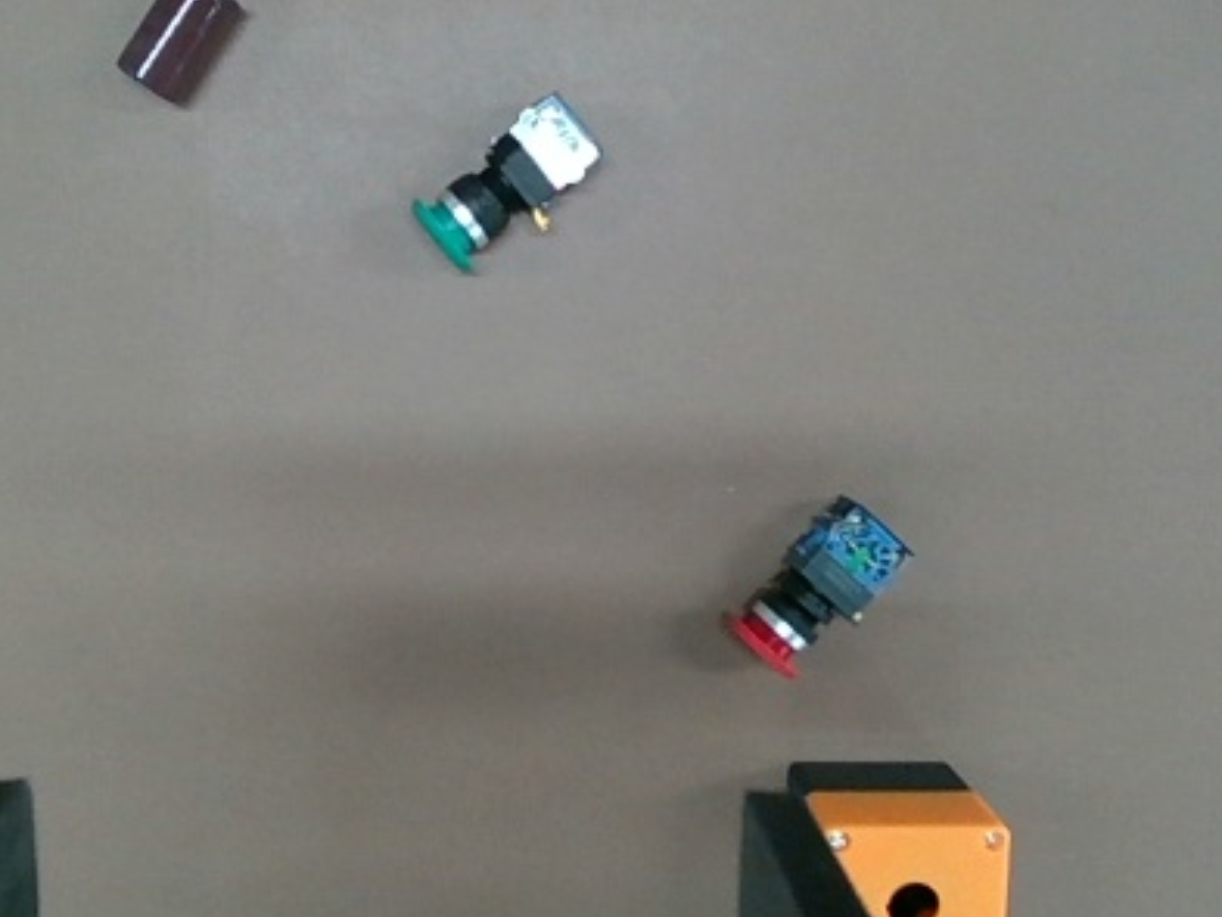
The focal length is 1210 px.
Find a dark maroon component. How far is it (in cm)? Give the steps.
Pixel: (191, 23)
Opposite edges: (150, 12), (216, 54)
Size in the image = √((216 - 150)² + (54 - 12)²) = 78 px
True size ≈ 3.1 cm
Distance = focal length × true size / size in the image = 1210 × 3.1 / 78 = 48.1 cm
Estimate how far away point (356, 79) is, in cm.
52.2
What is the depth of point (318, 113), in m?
0.524
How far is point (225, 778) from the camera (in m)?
0.561
